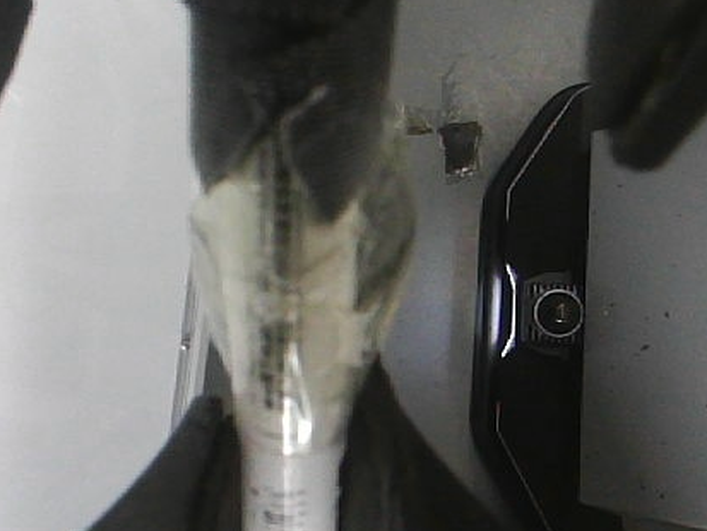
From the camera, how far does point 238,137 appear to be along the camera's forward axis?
0.274 feet

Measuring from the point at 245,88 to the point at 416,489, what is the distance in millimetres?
46

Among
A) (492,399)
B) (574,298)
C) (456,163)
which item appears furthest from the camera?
(456,163)

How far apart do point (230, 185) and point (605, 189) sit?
80.7cm

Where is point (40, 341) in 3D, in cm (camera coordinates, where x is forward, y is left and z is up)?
(32.7, 12.4, -3.0)

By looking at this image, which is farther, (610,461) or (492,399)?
(492,399)

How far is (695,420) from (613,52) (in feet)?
2.156

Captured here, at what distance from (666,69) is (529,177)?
2.958 ft

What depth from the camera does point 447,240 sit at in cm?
104.7

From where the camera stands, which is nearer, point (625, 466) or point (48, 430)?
point (48, 430)

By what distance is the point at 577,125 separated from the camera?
36.38 inches

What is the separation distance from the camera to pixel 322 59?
7.9cm

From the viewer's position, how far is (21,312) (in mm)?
320

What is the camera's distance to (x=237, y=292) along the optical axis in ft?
0.316

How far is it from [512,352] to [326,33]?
90.0 cm

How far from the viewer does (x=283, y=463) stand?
0.107m

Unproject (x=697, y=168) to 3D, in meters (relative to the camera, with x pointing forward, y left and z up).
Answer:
(0.701, -0.276, 0.078)

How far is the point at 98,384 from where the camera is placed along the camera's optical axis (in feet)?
1.132

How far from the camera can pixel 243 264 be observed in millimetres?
93

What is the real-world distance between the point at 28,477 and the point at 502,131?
0.831 m

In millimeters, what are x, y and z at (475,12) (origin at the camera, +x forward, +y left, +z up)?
(1065, -151, 315)

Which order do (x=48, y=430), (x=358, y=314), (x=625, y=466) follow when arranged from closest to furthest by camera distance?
(x=358, y=314)
(x=48, y=430)
(x=625, y=466)

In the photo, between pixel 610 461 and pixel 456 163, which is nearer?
pixel 610 461
